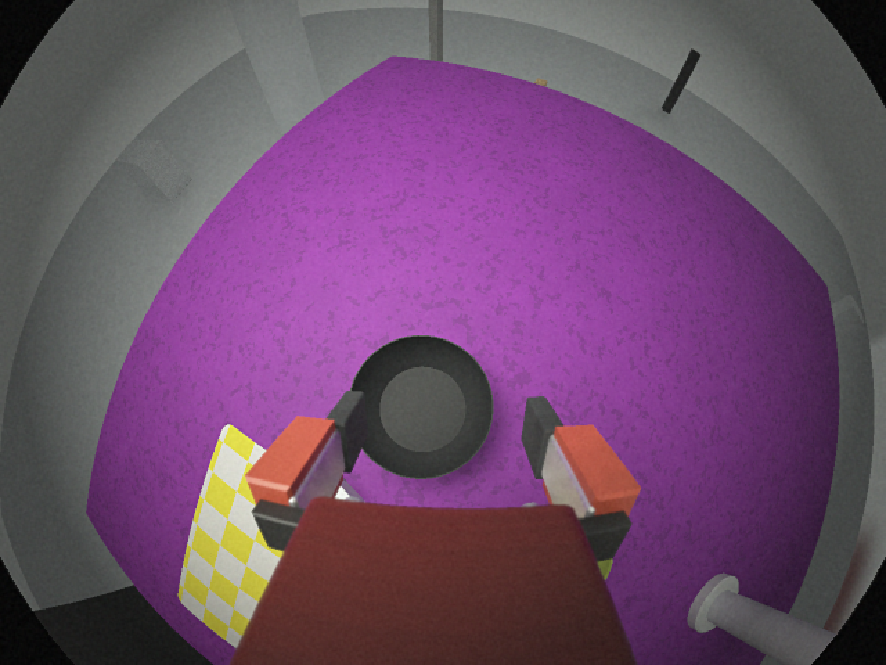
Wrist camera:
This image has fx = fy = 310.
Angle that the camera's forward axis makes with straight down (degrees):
19
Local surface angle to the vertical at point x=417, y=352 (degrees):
35
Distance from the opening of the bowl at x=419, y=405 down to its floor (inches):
1.4
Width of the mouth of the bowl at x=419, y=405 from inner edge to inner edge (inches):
4.7
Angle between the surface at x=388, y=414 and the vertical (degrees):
89
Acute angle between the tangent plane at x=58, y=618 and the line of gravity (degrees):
0
